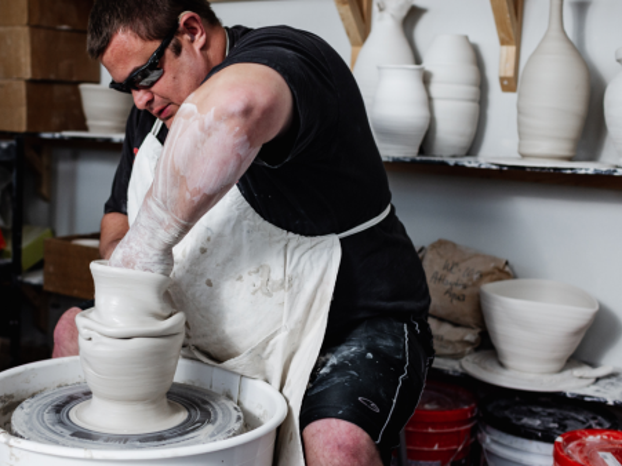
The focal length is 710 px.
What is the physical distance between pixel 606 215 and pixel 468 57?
0.64m

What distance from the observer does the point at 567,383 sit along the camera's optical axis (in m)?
2.08

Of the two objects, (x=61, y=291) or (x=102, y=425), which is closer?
(x=102, y=425)

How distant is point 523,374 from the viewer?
2.13 meters

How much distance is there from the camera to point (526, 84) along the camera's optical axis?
2.11 meters

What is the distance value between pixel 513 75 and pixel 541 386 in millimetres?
946

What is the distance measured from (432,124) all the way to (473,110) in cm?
13

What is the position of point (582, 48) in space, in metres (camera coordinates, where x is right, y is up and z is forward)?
(0.82, 0.56, 2.20)

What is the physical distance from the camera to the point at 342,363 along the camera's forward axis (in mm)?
1369

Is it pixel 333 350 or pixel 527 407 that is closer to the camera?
pixel 333 350

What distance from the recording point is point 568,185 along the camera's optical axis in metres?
2.25

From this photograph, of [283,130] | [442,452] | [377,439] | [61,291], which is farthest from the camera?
[61,291]

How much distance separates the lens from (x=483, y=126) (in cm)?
235

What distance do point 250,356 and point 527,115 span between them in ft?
4.02

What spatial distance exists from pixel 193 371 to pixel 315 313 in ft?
0.91

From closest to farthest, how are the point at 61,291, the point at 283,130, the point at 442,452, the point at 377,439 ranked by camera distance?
the point at 283,130 < the point at 377,439 < the point at 442,452 < the point at 61,291

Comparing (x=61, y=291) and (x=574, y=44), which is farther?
(x=61, y=291)

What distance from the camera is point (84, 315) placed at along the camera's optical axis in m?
1.12

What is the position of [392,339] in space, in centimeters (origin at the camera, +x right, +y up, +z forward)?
(16, -21, 143)

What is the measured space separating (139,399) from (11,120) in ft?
6.97

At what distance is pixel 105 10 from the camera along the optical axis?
4.39 ft

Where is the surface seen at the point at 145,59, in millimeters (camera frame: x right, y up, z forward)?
(-322, 337, 1358)

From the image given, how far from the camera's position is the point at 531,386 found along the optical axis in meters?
2.05
